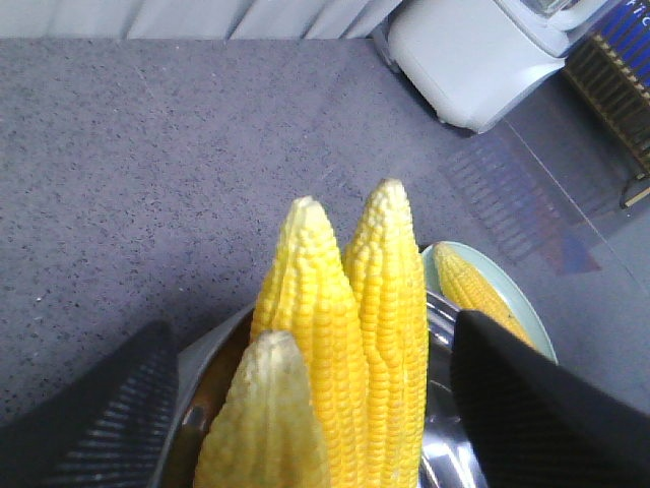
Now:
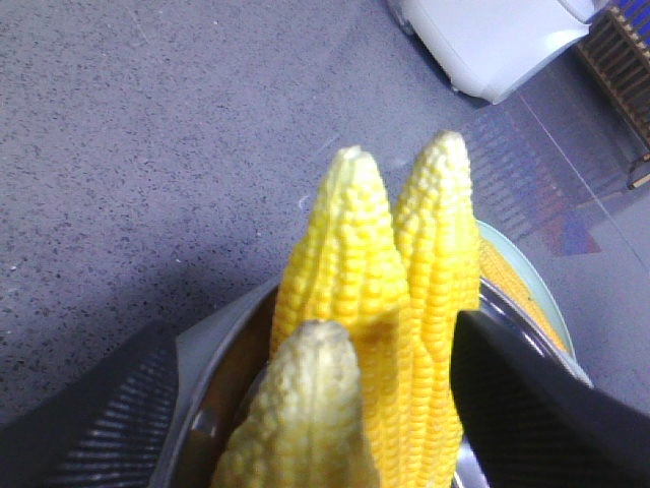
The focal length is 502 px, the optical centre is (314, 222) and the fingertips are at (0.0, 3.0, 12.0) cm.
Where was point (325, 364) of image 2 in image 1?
[276, 361]
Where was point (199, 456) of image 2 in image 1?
[191, 449]
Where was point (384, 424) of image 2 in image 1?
[339, 416]
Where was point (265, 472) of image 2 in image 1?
[235, 443]
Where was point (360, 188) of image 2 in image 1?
[310, 229]
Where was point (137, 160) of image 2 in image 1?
[145, 201]
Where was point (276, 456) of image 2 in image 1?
[242, 431]
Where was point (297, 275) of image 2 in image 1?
[265, 297]
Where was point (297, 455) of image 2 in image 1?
[257, 429]
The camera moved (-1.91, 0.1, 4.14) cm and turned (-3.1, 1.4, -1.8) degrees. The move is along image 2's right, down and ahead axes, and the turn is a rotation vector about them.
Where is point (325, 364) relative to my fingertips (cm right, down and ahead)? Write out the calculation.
In image 1: (276, 361)
Lens distortion: small
Without the rotation = (276, 361) rotated by (3.1, -1.4, 1.8) degrees = (260, 331)
Shift in x = 260 − 325 = -65 px
Pixels from centre = 260 − 314 = -54 px
Depth = (focal length × move right − pixels from centre × move ahead) ÷ shift = (502 × (-1.91) − (-54) × 4.14) ÷ (-65) = (-958.82 − (-223.56)) ÷ (-65) = -735.26 ÷ (-65) = 11.3 cm
Right of the camera = (x − centre x) × depth ÷ focal length = (325 − 314) × 11.3 ÷ 502 = 0.2 cm
Down from the camera = (y − centre y) × depth ÷ focal length = (364 − 222) × 11.3 ÷ 502 = 3.2 cm
From the fingertips = (right, down, depth) − fingertips = (0.2, 3.2, 11.3) − (0.0, 3.0, 12.0) = (0.2, 0.2, -0.7) cm
Is that point where the fingertips would close? yes
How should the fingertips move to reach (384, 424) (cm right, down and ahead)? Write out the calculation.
In image 1: (339, 416)
Lens distortion: small
Without the rotation = (339, 416) rotated by (3.1, -1.4, 1.8) degrees = (321, 386)
Shift in x = 321 − 384 = -63 px
Pixels from centre = 321 − 314 = 7 px
Depth = (focal length × move right − pixels from centre × move ahead) ÷ shift = (502 × (-1.91) − 7 × 4.14) ÷ (-63) = (-958.82 − 28.98) ÷ (-63) = -987.8 ÷ (-63) = 15.7 cm
Right of the camera = (x − centre x) × depth ÷ focal length = (384 − 314) × 15.7 ÷ 502 = 2.2 cm
Down from the camera = (y − centre y) × depth ÷ focal length = (424 − 222) × 15.7 ÷ 502 = 6.3 cm
From the fingertips = (right, down, depth) − fingertips = (2.2, 6.3, 15.7) − (0.0, 3.0, 12.0) = (2.2, 3.3, 3.7) cm
Is that point where the fingertips would close? no
